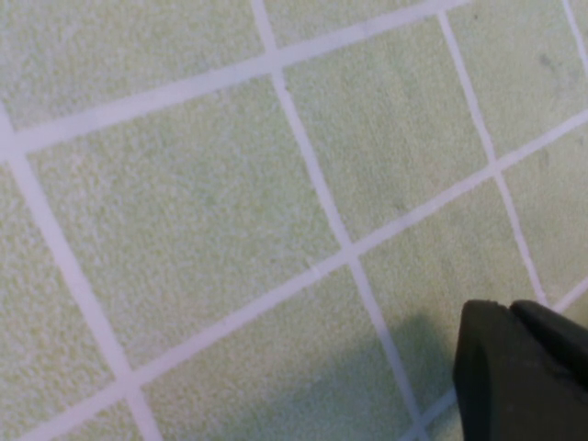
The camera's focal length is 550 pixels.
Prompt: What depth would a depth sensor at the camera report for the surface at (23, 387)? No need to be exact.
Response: around 8 centimeters

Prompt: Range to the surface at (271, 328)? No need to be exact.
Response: around 10 centimeters

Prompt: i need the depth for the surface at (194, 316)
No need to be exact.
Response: around 9 centimeters

